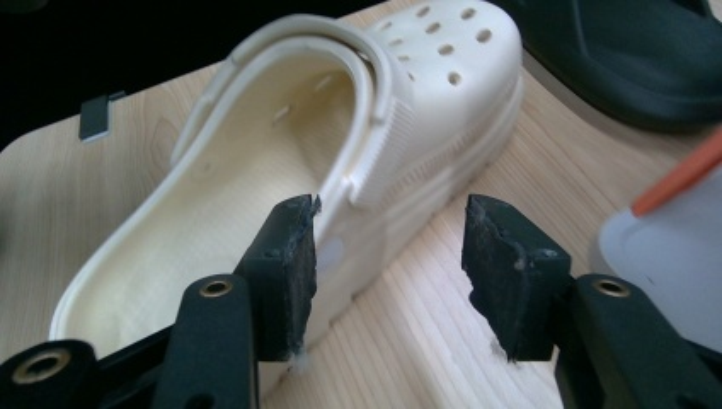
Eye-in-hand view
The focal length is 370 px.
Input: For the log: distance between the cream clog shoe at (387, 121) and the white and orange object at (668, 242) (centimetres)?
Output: approximately 14.6 cm
